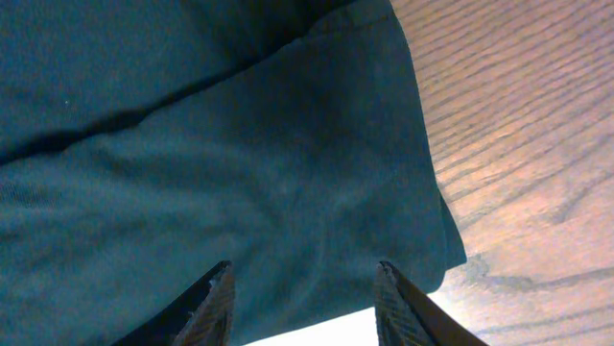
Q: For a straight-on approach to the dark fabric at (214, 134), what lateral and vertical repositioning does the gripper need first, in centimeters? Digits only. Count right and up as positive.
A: (-4.4, 2.5)
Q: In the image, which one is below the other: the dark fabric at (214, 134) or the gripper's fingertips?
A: the gripper's fingertips
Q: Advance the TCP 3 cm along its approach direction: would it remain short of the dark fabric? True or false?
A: true
